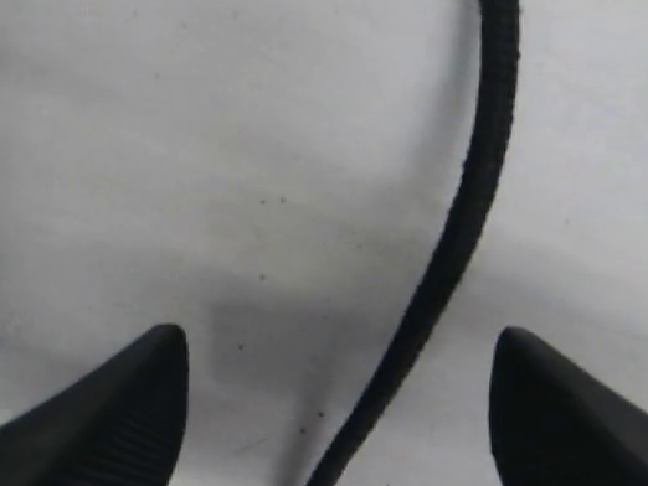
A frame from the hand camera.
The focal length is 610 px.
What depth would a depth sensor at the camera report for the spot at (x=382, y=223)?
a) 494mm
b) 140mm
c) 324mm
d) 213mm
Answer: b) 140mm
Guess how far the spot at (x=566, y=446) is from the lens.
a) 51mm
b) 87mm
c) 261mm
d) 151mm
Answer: b) 87mm
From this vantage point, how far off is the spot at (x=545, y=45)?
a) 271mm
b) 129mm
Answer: b) 129mm
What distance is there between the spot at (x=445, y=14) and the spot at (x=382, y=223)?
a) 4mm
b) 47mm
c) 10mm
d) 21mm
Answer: b) 47mm
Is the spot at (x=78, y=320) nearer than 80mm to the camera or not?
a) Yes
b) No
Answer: b) No
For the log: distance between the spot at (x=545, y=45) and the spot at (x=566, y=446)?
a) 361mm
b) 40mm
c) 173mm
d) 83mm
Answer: d) 83mm
